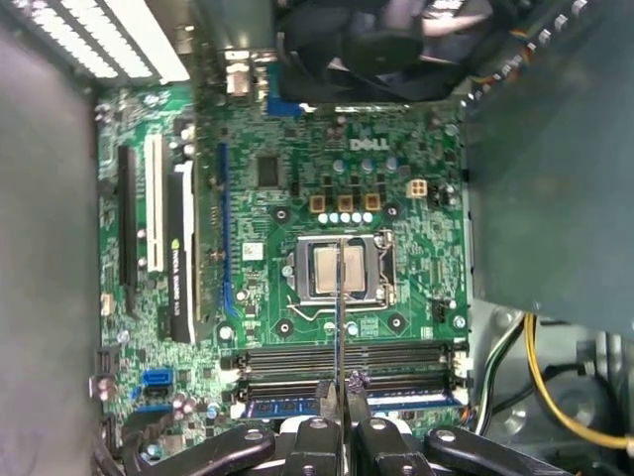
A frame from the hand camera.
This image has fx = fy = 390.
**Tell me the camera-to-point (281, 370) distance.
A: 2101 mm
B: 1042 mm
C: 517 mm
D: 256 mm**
D: 256 mm

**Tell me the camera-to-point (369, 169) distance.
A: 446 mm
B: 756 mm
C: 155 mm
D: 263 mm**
D: 263 mm

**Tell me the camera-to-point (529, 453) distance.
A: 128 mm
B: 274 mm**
B: 274 mm

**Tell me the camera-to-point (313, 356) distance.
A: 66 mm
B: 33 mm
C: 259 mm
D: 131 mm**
C: 259 mm

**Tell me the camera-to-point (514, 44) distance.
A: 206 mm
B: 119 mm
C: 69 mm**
A: 206 mm

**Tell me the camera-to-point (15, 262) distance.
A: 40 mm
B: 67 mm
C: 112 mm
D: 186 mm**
D: 186 mm

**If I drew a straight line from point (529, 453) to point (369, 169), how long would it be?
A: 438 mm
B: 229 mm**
B: 229 mm

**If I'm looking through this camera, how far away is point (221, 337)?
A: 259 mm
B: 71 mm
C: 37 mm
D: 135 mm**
A: 259 mm

